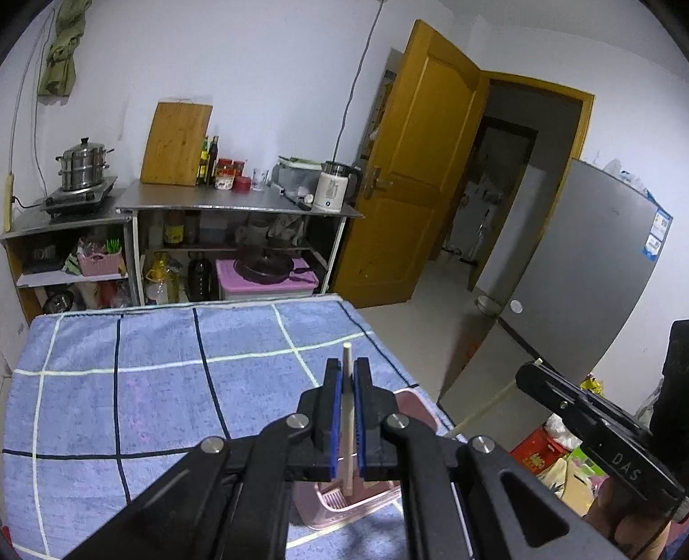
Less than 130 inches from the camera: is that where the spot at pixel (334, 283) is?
yes
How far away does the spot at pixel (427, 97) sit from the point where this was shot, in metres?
1.298
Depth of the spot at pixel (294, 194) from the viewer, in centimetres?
141.0
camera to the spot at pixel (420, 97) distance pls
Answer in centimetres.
128.1
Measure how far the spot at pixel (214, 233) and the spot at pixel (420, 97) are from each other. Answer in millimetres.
1380
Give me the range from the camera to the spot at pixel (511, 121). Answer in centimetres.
226.8
